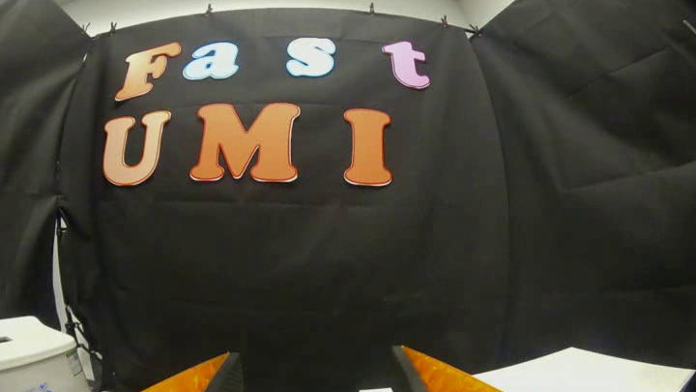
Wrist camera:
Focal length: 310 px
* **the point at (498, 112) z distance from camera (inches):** 46.4
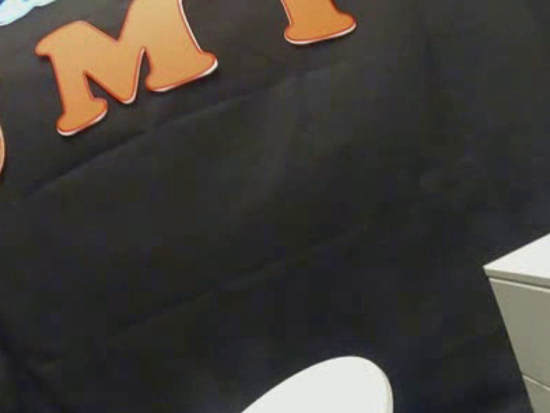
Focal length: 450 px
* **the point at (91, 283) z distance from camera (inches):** 39.5
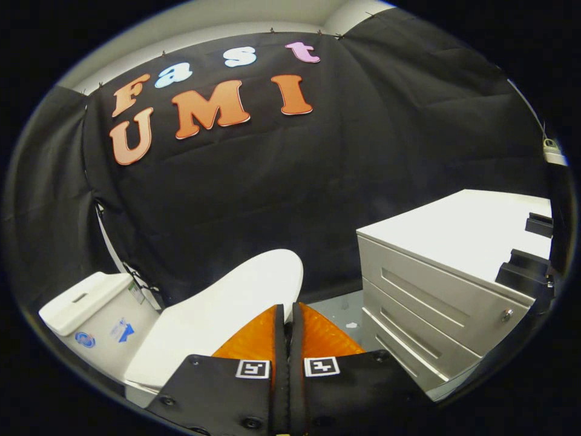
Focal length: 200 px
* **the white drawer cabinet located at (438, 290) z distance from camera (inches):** 7.7
